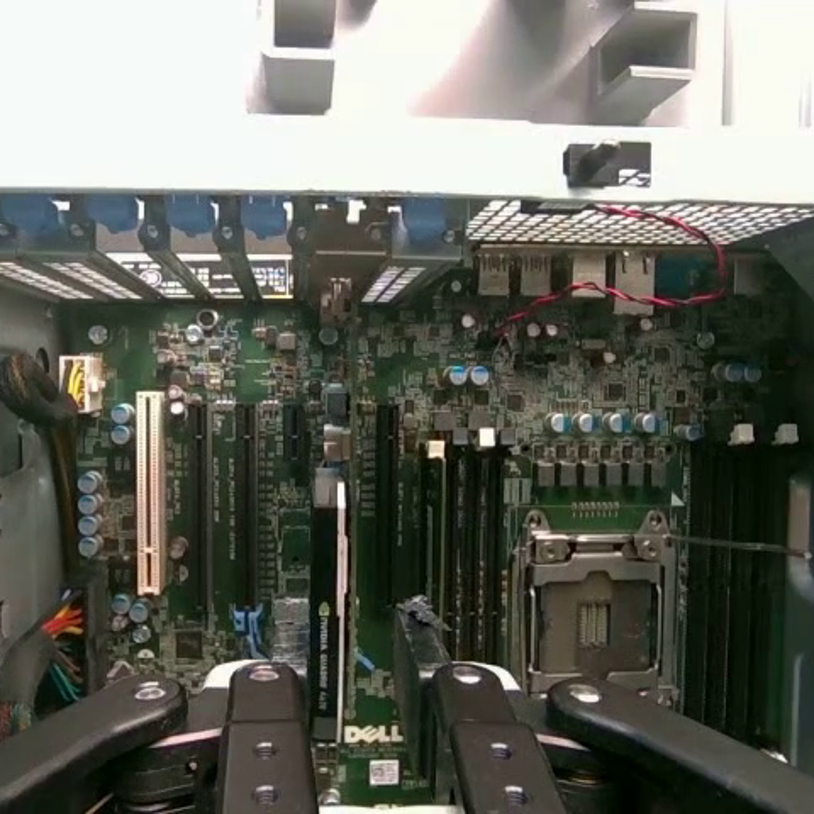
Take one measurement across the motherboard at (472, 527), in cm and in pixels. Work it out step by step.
Physical size ~ 26.4 cm
Endpoints: (105, 564), (690, 506)
Apparent size = sqrt((690 - 105)**2 + (564 - 506)**2) = 588 px
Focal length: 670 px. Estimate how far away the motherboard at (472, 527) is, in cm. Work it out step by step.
Distance = focal length * physical size / apparent size = 670 * 26.4 / 588 = 30.1 cm
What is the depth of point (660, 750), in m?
0.087
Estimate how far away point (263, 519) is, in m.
0.295
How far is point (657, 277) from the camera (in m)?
0.289
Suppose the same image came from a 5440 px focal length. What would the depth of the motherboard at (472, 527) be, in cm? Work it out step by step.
Distance = focal length * physical size / apparent size = 5440 * 26.4 / 588 = 244.2 cm
